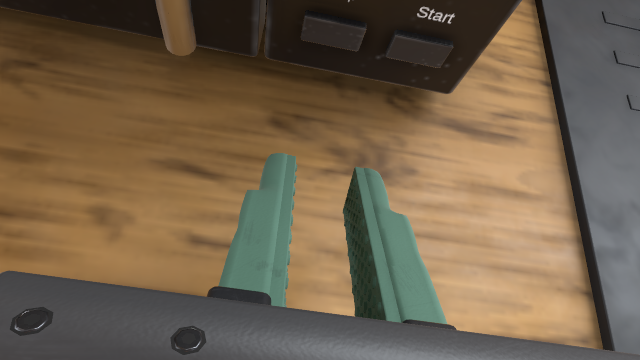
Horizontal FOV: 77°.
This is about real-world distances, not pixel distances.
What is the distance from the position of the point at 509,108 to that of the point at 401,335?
23.4 cm

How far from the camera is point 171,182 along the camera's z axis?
19.9 centimetres

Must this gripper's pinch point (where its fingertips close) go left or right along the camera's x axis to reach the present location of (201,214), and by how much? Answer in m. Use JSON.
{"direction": "left", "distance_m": 0.058}

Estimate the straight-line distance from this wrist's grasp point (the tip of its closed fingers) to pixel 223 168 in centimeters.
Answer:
7.4

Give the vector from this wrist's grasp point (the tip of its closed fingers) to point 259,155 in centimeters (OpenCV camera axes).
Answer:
(-3.2, -1.4, 6.1)

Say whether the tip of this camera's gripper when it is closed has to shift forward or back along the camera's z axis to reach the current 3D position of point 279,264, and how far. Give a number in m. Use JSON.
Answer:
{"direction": "back", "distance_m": 0.059}

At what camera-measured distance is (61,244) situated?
17.8cm

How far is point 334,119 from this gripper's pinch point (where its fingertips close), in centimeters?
8.7

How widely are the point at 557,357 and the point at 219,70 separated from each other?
213mm

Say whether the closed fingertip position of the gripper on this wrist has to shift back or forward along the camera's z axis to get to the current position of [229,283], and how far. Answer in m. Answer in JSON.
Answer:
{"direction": "back", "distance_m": 0.069}

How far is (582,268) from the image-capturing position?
21.8cm

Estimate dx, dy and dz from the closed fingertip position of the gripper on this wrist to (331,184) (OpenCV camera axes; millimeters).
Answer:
(6, 1, 61)

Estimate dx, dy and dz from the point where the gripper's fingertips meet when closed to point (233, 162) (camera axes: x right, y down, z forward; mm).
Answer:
(-45, -11, 56)

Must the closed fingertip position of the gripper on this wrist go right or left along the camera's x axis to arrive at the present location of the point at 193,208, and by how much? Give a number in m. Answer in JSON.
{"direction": "left", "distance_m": 0.062}

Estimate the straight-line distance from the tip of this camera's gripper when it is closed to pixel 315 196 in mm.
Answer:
57

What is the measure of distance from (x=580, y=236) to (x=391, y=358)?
0.706ft

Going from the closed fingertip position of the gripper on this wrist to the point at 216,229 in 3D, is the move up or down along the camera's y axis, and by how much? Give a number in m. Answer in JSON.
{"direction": "down", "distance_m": 0.022}

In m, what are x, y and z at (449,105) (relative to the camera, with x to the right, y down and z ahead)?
(0.081, -0.047, 0.251)

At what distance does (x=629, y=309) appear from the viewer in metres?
0.205

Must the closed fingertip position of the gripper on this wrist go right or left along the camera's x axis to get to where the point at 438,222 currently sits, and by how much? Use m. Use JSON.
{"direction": "right", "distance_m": 0.063}
